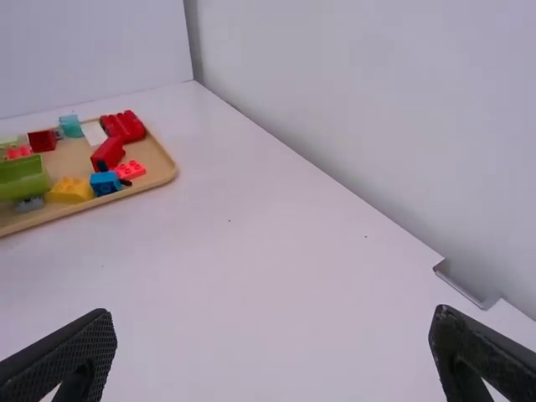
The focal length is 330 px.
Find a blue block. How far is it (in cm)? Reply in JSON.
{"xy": [105, 183], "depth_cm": 44.1}
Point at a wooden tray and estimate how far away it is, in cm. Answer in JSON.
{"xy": [68, 161], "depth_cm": 53.0}
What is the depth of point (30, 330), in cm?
30.7
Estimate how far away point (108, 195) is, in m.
0.444
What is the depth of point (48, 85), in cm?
66.0
